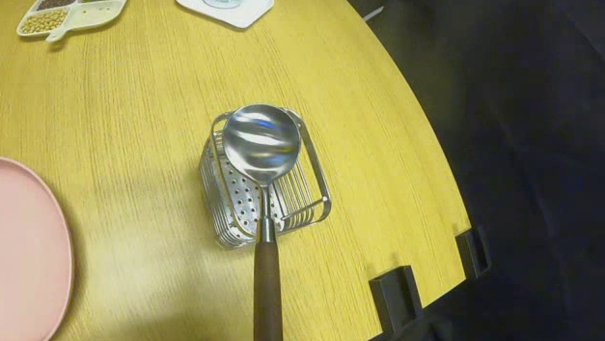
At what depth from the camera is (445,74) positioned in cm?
69.9

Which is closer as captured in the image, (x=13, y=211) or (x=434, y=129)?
(x=13, y=211)

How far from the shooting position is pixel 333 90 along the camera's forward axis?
17.42 inches

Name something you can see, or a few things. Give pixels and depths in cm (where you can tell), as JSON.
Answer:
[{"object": "wooden table", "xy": [151, 119], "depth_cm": 30.8}, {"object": "wire cutlery holder", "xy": [238, 206]}, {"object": "pink plate", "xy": [16, 243], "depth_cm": 18.9}, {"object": "white coaster", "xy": [226, 8], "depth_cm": 42.2}]

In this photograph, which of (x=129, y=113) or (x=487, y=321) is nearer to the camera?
(x=129, y=113)

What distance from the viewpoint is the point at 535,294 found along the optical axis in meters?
0.618

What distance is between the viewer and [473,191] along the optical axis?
0.748 m

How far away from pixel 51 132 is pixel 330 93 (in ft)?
1.160

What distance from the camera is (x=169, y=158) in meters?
0.298

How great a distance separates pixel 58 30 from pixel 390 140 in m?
0.494

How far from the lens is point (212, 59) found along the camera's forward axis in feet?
1.238

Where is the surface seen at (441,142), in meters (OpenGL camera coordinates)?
(0.370, 0.099, -0.792)

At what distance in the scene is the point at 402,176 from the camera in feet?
1.423

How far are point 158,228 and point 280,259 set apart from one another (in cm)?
12.5

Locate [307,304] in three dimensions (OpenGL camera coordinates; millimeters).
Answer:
(7, -156, -297)

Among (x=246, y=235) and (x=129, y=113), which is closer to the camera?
(x=246, y=235)

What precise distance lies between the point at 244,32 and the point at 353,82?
18.3 centimetres

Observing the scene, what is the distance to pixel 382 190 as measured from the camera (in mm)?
404
